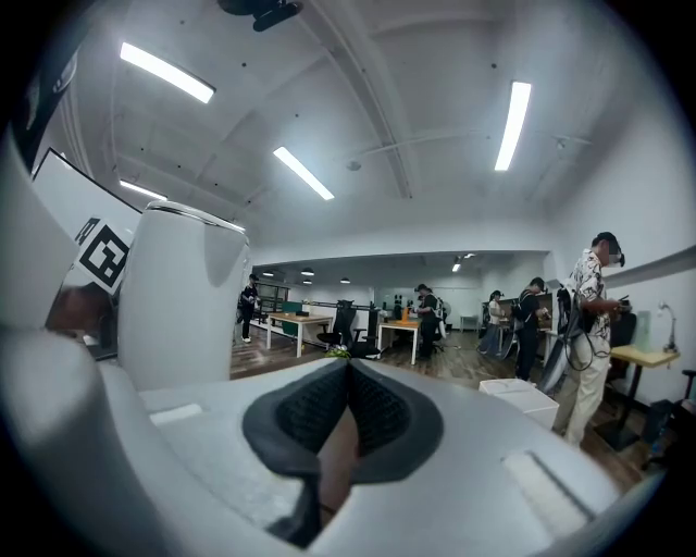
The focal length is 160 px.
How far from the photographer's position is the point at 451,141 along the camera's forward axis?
71.00 inches

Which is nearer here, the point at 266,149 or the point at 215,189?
the point at 266,149

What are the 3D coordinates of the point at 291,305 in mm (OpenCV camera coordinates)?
(-1547, 706, 4248)

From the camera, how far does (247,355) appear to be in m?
2.601

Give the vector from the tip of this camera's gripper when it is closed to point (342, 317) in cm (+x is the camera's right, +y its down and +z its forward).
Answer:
(-10.8, 52.2, 231.9)

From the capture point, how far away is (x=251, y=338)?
144.21 inches

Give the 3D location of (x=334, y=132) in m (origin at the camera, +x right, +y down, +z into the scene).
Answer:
(-0.240, -2.301, 2.071)

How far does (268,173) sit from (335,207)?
5.918 feet

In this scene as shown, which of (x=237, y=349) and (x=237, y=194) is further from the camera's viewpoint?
(x=237, y=194)

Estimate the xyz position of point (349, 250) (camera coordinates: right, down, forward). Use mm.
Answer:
(-1, -636, 3682)

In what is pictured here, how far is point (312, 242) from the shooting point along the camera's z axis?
424.2 cm

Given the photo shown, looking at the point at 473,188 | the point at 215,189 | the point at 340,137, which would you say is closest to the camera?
the point at 340,137

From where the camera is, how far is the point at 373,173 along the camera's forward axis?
2879 mm

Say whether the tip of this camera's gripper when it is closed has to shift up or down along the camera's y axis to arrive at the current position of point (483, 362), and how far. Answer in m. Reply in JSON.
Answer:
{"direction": "down", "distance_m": 1.659}

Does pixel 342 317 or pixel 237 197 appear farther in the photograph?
pixel 237 197

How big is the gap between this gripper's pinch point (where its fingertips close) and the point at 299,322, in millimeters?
2864

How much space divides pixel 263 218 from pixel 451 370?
21.328 ft

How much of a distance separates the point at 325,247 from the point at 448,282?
4756mm

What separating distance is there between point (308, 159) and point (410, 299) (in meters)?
5.141

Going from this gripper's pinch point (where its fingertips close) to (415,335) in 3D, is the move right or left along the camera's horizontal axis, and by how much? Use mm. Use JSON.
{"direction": "right", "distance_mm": 1237}

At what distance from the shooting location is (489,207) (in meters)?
2.426

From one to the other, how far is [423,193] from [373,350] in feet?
10.544

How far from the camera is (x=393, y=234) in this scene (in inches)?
128.41

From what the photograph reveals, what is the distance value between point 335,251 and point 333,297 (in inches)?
105.30

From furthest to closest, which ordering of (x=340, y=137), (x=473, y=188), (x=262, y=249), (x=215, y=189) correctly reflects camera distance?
(x=262, y=249) > (x=215, y=189) > (x=473, y=188) > (x=340, y=137)

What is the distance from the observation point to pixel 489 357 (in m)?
2.875

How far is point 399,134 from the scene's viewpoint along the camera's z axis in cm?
181.3
